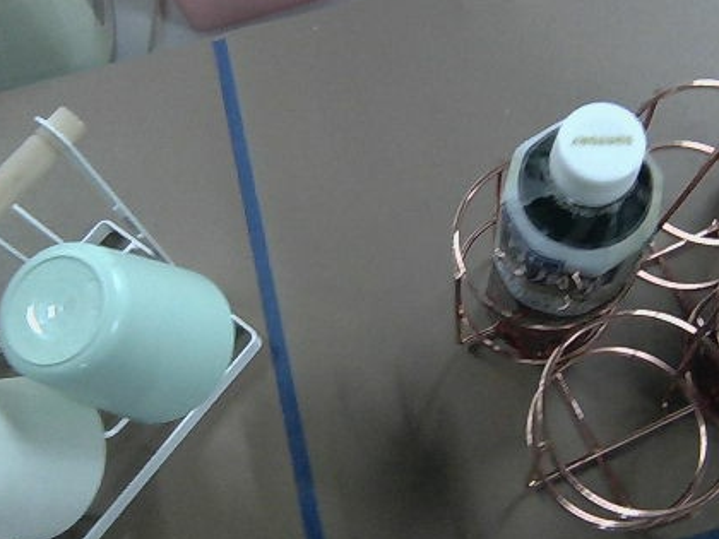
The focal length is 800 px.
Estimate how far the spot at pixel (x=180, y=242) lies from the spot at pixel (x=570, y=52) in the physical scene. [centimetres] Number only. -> 28.6
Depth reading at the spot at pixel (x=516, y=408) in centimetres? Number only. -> 44.6
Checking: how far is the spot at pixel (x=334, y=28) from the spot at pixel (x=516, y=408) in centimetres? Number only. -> 29.2
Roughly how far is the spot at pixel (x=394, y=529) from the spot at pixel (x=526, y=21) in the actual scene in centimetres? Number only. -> 34.6
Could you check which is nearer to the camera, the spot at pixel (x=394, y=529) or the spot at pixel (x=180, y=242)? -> spot at pixel (x=394, y=529)
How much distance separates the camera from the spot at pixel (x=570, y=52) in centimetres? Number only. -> 53.0
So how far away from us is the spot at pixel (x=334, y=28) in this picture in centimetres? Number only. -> 56.0
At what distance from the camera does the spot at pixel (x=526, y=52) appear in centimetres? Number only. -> 53.5
